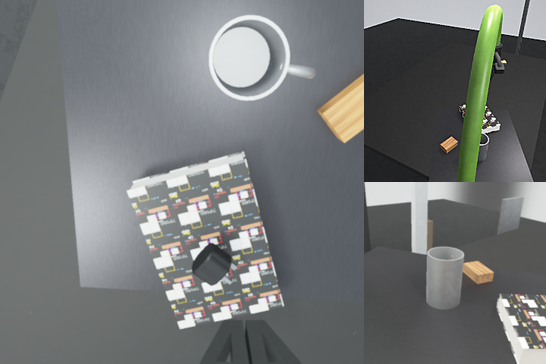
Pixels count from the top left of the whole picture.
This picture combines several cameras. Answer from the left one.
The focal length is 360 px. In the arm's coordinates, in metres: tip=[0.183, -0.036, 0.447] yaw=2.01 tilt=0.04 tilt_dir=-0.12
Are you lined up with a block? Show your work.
Block: at (358, 105)
Spot straight below the gripper: (221, 113)
Error right in the image: about 0.157 m
Error up in the image: about 0.014 m
Image right, in the arm's axes = (cos(yaw), sin(yaw)) = (cos(2.01), sin(2.01)) = (-0.425, 0.905)
Image up, in the arm's axes = (-sin(yaw), cos(yaw)) = (-0.905, -0.425)
Move = error right * image right + error up * image up = 0.157 * (-0.425, 0.905) + 0.014 * (-0.905, -0.425) = (-0.079, 0.136) m
New position = tip + move = (0.183, -0.036) + (-0.079, 0.136) = (0.104, 0.100) m
Distance to move = sqrt((-0.079)^2 + 0.136^2) = 0.157 m
Lined up (within 0.02 m)? 0.157 >= 0.02, so no
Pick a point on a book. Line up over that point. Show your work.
Book: at (201, 220)
Spot straight below the gripper: (221, 113)
Error right in the image: about -0.022 m
Error up in the image: about -0.130 m
Image right, in the arm's axes = (cos(yaw), sin(yaw)) = (cos(2.01), sin(2.01)) = (-0.425, 0.905)
Image up, in the arm's axes = (-sin(yaw), cos(yaw)) = (-0.905, -0.425)
Move = error right * image right + error up * image up = -0.022 * (-0.425, 0.905) + (-0.130) * (-0.905, -0.425) = (0.127, 0.035) m
New position = tip + move = (0.183, -0.036) + (0.127, 0.035) = (0.310, -0.001) m
Distance to move = sqrt(0.127^2 + 0.035^2) = 0.132 m
Lined up already (within 0.02 m)? 0.132 >= 0.02, so no
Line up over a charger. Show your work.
Charger: at (213, 264)
Spot straight below the gripper: (221, 113)
Error right in the image: about -0.008 m
Error up in the image: about -0.169 m
Image right, in the arm's axes = (cos(yaw), sin(yaw)) = (cos(2.01), sin(2.01)) = (-0.425, 0.905)
Image up, in the arm's axes = (-sin(yaw), cos(yaw)) = (-0.905, -0.425)
Move = error right * image right + error up * image up = -0.008 * (-0.425, 0.905) + (-0.169) * (-0.905, -0.425) = (0.156, 0.065) m
New position = tip + move = (0.183, -0.036) + (0.156, 0.065) = (0.339, 0.029) m
Distance to move = sqrt(0.156^2 + 0.065^2) = 0.169 m
Lined up already (within 0.02 m)? 0.169 >= 0.02, so no
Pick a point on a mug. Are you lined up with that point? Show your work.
Mug: at (252, 58)
Spot straight below the gripper: (221, 113)
Error right in the image: about 0.034 m
Error up in the image: about 0.063 m
Image right, in the arm's axes = (cos(yaw), sin(yaw)) = (cos(2.01), sin(2.01)) = (-0.425, 0.905)
Image up, in the arm's axes = (-sin(yaw), cos(yaw)) = (-0.905, -0.425)
Move = error right * image right + error up * image up = 0.034 * (-0.425, 0.905) + 0.063 * (-0.905, -0.425) = (-0.071, 0.004) m
New position = tip + move = (0.183, -0.036) + (-0.071, 0.004) = (0.112, -0.032) m
Distance to move = sqrt((-0.071)^2 + 0.004^2) = 0.071 m
Lined up (within 0.02 m)? 0.071 >= 0.02, so no
